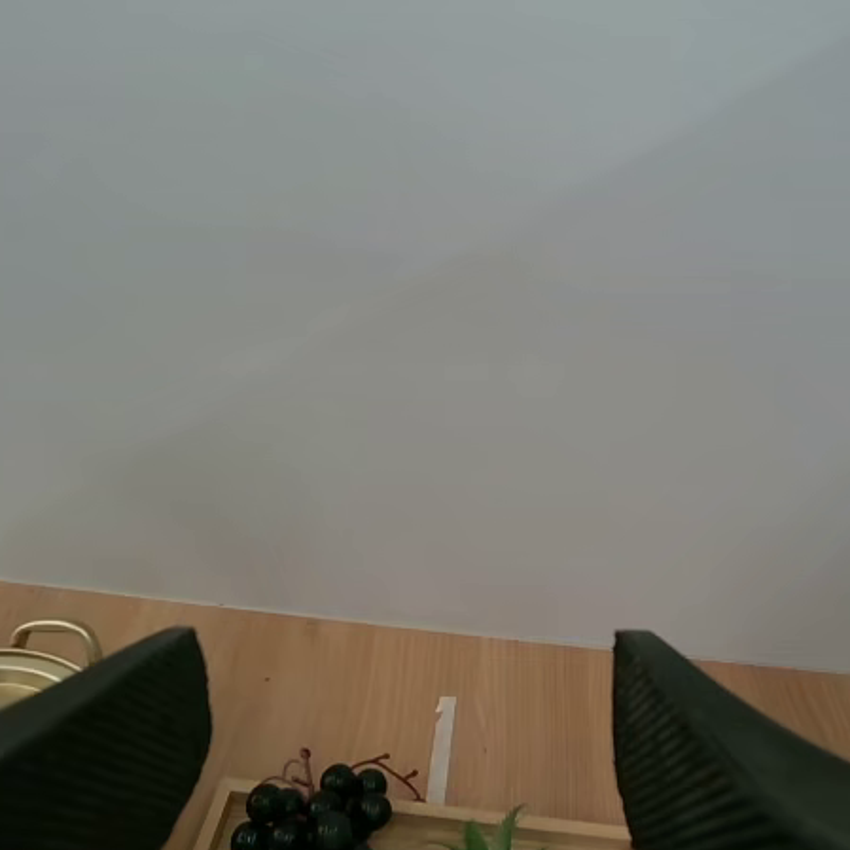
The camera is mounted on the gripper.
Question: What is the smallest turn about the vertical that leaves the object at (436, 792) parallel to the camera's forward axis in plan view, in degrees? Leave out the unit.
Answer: 6

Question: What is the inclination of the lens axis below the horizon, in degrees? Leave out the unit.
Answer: 36

